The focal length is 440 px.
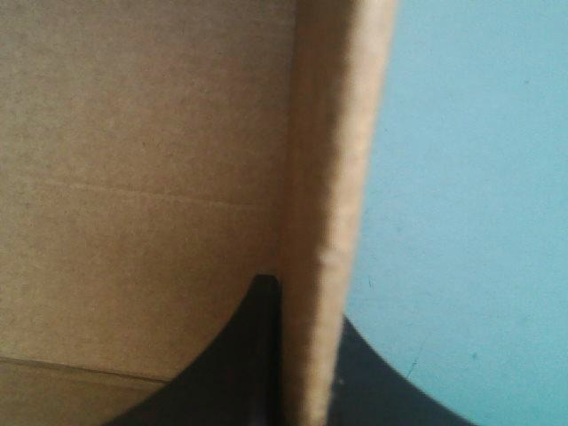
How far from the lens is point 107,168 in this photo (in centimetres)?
16.4

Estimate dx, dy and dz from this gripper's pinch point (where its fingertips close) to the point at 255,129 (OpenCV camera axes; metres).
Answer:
(-0.012, -0.056, 0.042)

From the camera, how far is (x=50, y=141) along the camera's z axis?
161 millimetres

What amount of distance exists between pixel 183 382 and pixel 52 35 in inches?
5.46

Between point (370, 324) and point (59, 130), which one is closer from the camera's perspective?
point (59, 130)

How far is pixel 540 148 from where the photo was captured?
0.901 ft

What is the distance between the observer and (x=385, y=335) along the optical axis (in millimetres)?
270

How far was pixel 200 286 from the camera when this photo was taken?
173 mm

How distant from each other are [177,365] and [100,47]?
12.5cm

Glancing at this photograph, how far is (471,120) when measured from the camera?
0.898 ft

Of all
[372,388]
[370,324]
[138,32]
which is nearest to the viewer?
[372,388]

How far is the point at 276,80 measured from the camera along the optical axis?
0.528 feet

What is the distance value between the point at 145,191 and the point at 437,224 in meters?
0.18

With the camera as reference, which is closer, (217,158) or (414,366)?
(217,158)

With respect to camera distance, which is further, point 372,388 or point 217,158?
point 217,158

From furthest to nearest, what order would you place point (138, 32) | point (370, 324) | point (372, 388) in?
1. point (370, 324)
2. point (138, 32)
3. point (372, 388)

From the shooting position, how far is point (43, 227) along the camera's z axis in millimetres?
165

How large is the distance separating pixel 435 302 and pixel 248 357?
22.0 centimetres

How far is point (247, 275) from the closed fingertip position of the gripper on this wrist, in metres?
0.05

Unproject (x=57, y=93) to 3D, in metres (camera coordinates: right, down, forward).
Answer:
(-0.081, -0.036, 0.159)

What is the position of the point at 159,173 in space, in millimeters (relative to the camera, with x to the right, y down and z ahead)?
(-47, -7, 165)

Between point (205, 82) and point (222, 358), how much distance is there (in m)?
0.11

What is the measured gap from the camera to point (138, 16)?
6.19 inches

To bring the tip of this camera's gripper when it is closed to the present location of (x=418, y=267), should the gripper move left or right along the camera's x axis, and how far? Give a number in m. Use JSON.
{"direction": "right", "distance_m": 0.082}

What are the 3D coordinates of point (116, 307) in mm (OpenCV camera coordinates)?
(-65, 45, 173)

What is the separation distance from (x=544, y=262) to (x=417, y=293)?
8.1 centimetres

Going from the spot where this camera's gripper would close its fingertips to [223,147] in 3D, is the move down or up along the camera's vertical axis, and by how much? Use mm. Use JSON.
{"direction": "up", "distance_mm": 49}
